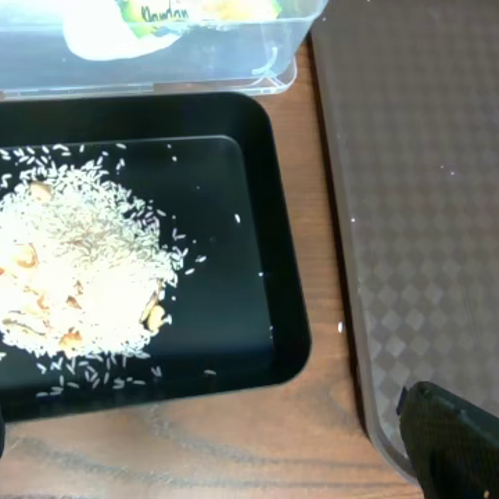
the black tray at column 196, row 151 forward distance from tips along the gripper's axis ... 25cm
